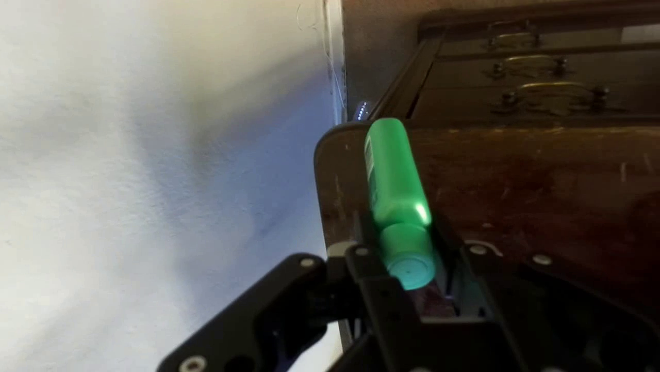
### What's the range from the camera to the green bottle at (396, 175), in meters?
Roughly 0.170 meters from the viewpoint.

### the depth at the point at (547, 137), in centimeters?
The camera is 21.9 centimeters from the point at (547, 137).

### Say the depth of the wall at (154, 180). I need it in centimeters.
Roughly 44.9 centimeters from the viewpoint.

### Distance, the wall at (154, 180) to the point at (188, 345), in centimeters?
roughly 40.8 centimeters

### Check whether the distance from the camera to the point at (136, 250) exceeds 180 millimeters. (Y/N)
Y.

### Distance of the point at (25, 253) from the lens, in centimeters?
Depth: 32.1 centimeters.

